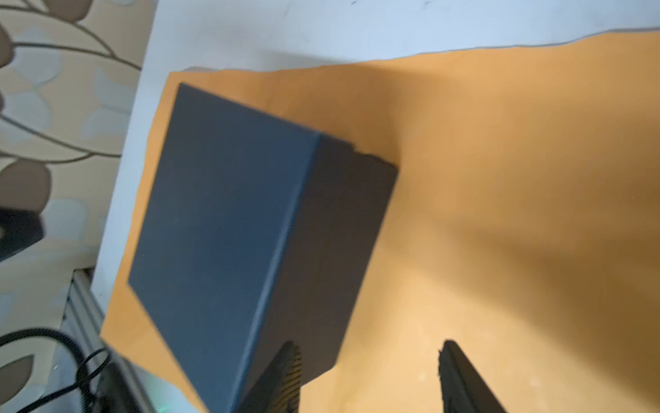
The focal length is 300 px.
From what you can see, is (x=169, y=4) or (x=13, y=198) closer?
(x=169, y=4)

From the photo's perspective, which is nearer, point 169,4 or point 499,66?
point 499,66

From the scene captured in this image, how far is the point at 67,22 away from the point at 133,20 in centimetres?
7.8

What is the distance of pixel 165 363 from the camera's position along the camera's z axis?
327mm

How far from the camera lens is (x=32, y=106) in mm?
461

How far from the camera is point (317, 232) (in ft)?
0.462

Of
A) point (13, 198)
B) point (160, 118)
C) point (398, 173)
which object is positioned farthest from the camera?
point (13, 198)

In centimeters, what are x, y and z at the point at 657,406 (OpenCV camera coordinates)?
(12.0, 6.9, 9.9)

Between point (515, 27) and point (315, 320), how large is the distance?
17.5cm

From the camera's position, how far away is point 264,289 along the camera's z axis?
13.4cm

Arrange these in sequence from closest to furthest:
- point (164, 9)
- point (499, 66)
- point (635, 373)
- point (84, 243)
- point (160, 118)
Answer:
1. point (635, 373)
2. point (499, 66)
3. point (160, 118)
4. point (164, 9)
5. point (84, 243)

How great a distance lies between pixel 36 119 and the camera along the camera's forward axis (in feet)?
1.539

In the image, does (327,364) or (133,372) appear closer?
(327,364)

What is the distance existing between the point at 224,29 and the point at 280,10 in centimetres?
9.0

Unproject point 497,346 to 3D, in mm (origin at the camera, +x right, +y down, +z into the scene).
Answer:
(79, 61, 135)

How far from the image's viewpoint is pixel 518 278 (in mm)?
131

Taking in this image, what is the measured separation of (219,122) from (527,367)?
0.186 metres

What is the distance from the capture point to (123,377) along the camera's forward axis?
0.393 meters

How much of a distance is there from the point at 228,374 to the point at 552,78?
19.4 cm

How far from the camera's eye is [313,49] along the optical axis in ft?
0.762

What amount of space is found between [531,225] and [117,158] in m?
0.614

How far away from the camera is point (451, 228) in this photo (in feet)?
0.502

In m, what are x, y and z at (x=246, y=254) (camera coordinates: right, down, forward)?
(-0.036, 0.020, 0.143)
